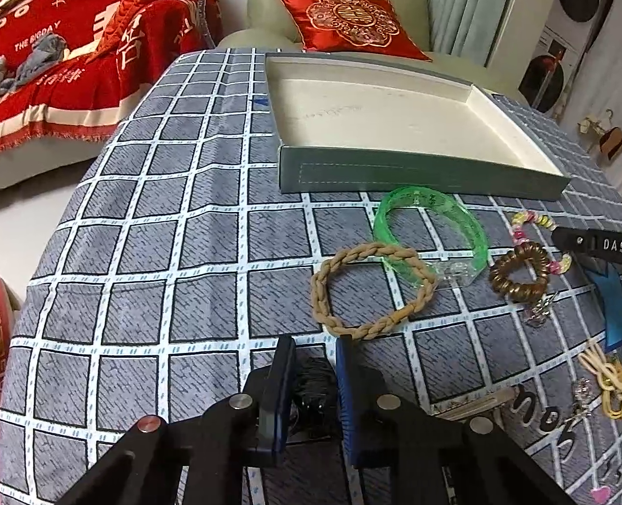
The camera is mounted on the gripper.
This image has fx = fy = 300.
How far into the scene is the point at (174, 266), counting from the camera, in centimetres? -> 14.9 cm
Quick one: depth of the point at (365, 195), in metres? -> 0.196 m
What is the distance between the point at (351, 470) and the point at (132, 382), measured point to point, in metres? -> 0.103 m
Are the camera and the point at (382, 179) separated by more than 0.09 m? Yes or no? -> yes
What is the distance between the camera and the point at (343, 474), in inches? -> 3.8 in
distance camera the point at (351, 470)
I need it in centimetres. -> 9.7 cm
